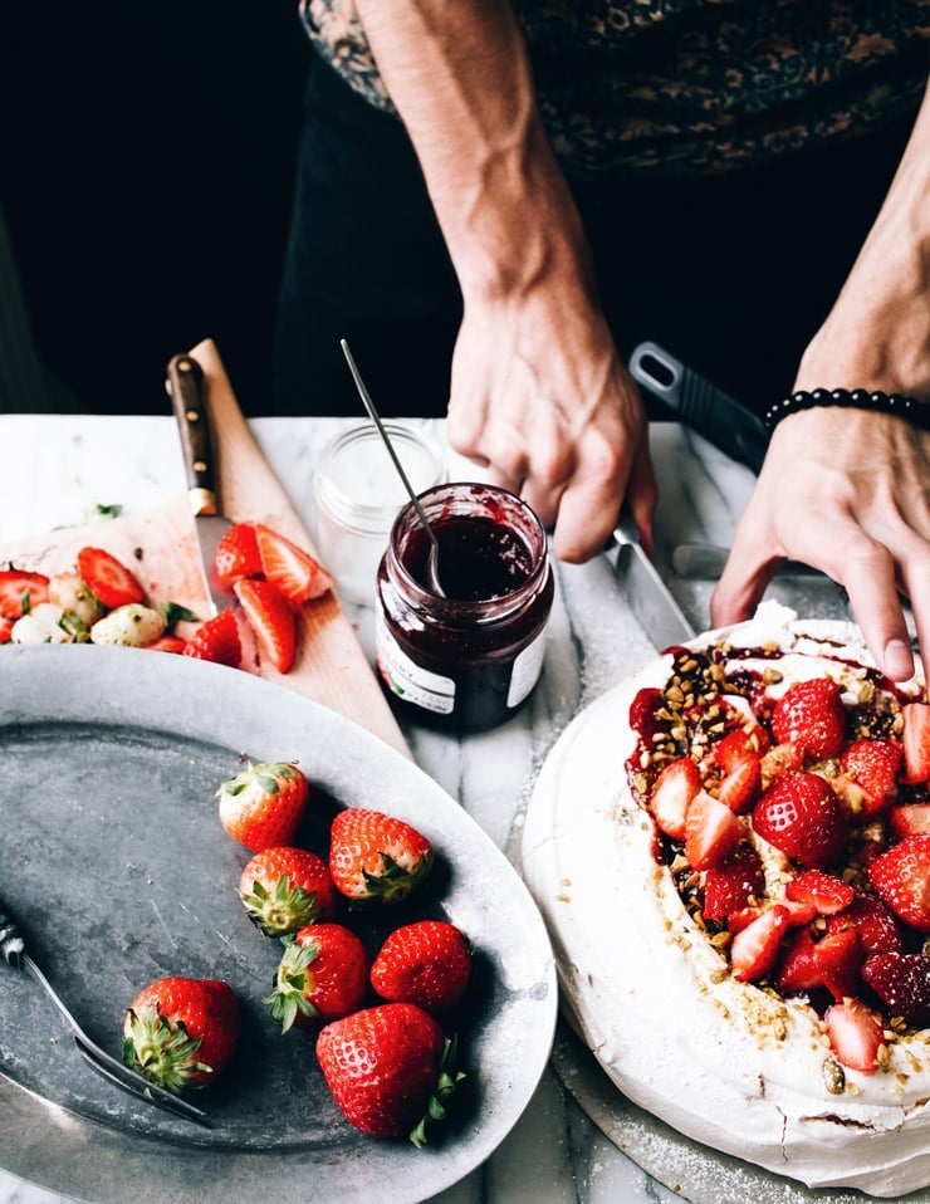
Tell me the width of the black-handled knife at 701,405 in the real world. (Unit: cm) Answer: 2.5 cm
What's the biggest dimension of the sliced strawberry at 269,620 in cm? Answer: 4.5 cm
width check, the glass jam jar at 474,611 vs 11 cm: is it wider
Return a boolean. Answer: false
